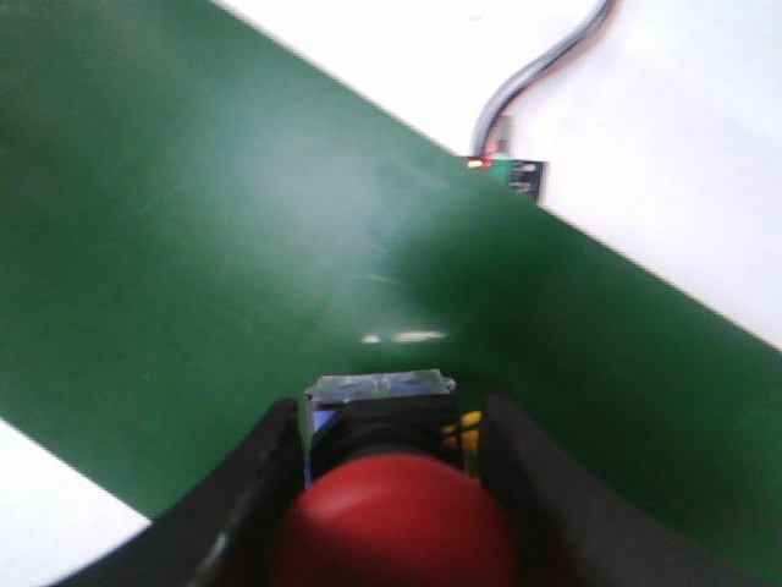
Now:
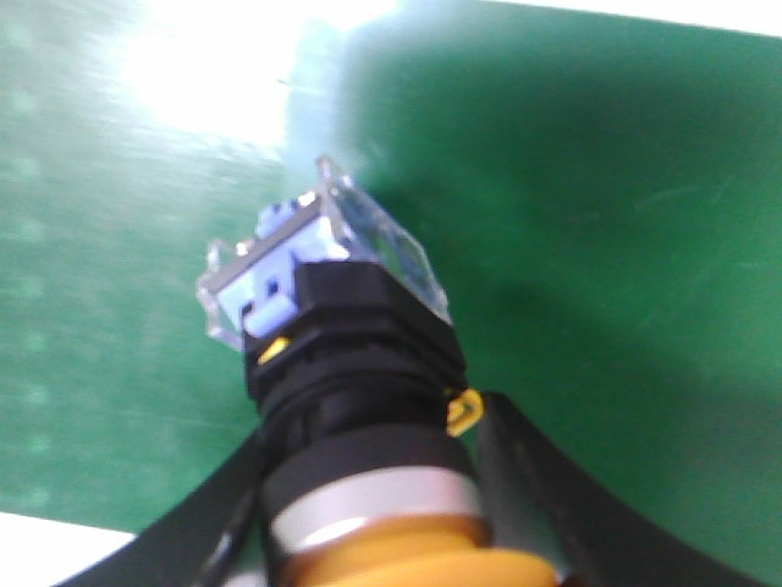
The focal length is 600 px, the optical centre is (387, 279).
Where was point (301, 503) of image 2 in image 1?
moved
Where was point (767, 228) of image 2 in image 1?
out of view
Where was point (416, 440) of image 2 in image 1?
moved
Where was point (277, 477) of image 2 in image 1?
on the gripper
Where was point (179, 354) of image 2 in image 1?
hidden
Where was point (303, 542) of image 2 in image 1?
moved
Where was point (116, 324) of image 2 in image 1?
hidden
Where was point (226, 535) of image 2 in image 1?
on the gripper
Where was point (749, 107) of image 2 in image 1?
out of view
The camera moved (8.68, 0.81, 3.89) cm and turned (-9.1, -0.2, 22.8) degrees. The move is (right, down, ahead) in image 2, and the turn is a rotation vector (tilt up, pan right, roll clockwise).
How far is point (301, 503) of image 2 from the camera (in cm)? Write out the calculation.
Same point in image 1: it moved, so can't triangulate
Depth by eye ≈ 7.6 cm
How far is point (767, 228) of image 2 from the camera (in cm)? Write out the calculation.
Same point in image 1: out of view, so can't triangulate
Depth by eye ≈ 14.0 cm
